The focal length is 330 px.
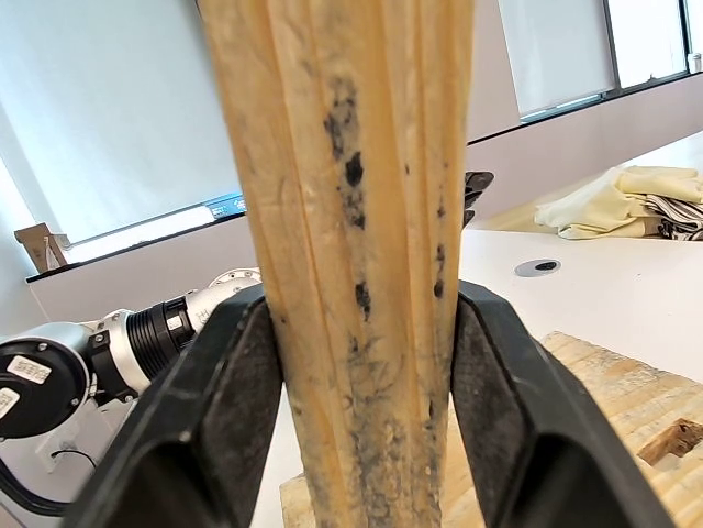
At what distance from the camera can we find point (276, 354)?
0.075 meters

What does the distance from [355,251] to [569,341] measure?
10.48 inches

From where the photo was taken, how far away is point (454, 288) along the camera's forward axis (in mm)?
70

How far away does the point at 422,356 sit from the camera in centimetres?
7.1

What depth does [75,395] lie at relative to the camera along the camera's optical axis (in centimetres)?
24.7

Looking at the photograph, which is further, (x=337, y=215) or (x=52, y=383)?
(x=52, y=383)

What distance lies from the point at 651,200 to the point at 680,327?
10.87 inches

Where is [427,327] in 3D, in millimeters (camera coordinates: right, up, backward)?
(14, -11, -69)

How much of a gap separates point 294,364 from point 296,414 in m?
0.015

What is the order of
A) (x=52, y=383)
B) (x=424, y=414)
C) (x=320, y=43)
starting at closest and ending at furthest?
(x=320, y=43), (x=424, y=414), (x=52, y=383)

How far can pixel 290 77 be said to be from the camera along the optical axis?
0.183ft

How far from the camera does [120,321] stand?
28.0cm

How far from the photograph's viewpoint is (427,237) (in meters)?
0.062

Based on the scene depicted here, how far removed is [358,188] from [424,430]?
0.186 ft

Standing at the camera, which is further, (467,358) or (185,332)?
(185,332)

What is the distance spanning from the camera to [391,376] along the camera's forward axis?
72 mm

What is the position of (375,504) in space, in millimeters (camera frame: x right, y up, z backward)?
(4, -57, -83)

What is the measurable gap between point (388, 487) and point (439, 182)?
72 mm

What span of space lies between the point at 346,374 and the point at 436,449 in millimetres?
32

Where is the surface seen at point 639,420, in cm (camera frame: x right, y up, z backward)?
(15.1, -7.8, -17.8)

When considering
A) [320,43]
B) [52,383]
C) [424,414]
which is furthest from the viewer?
[52,383]

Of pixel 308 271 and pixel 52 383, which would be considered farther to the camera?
pixel 52 383

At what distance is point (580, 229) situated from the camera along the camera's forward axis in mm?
513
